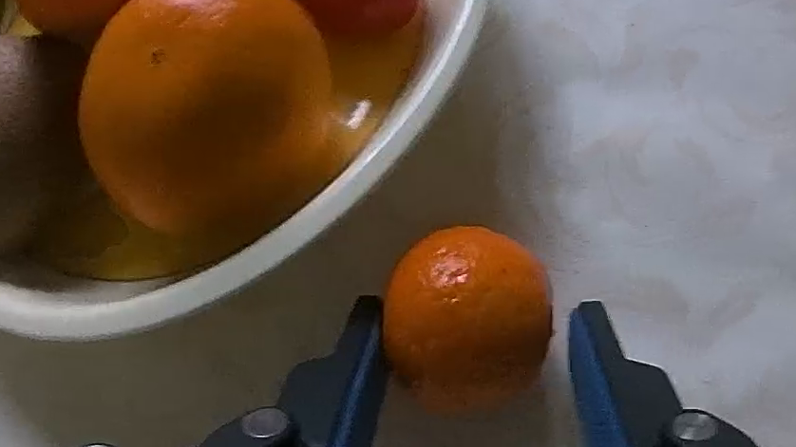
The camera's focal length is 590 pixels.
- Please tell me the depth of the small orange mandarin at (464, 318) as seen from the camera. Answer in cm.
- 9.9 cm
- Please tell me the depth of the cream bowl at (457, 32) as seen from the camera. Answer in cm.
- 12.4 cm
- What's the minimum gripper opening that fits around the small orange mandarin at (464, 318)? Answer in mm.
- 31 mm
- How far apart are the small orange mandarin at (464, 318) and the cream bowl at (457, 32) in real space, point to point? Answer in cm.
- 6.0 cm
